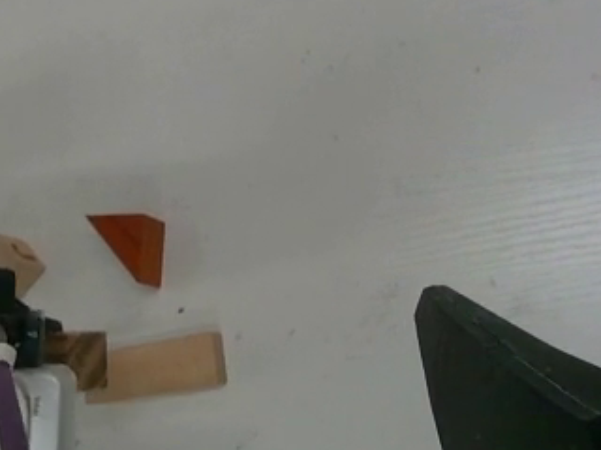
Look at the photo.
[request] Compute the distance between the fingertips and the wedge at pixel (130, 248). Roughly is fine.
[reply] 30 centimeters.
